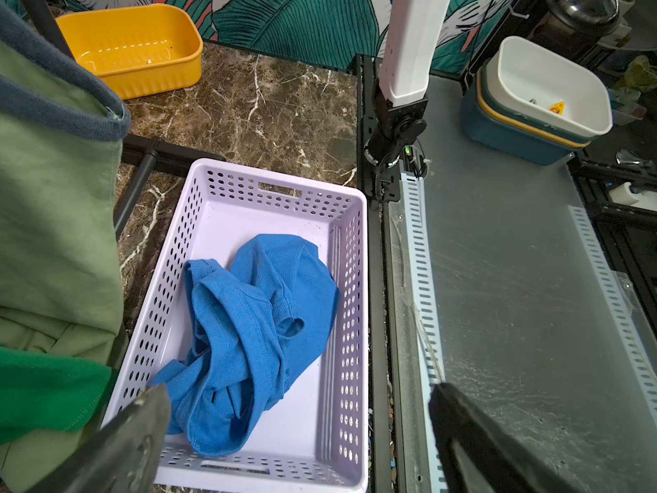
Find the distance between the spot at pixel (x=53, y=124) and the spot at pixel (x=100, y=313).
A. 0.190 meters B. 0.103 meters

A

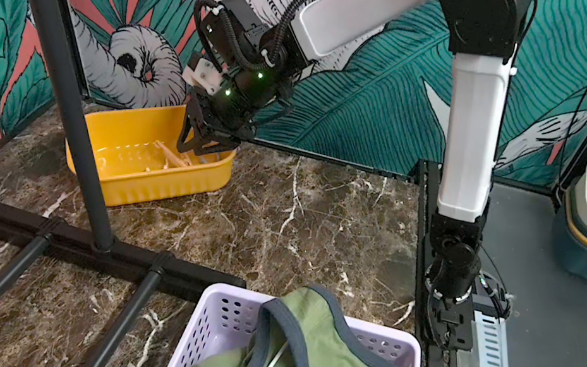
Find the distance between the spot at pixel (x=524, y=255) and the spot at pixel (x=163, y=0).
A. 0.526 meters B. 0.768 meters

B

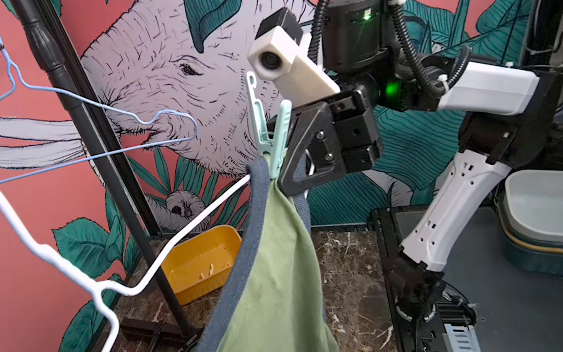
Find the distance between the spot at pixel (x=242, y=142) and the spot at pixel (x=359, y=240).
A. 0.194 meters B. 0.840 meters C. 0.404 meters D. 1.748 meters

C

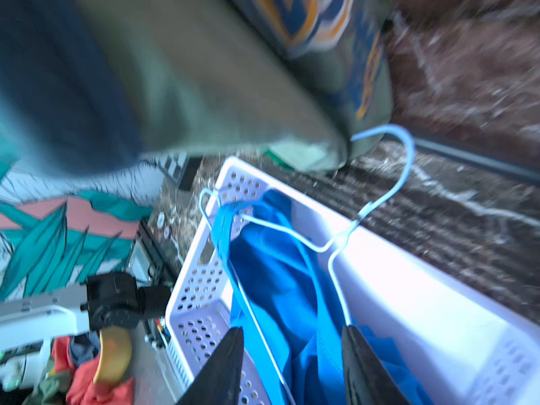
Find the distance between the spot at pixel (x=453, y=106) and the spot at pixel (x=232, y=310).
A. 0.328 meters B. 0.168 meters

A

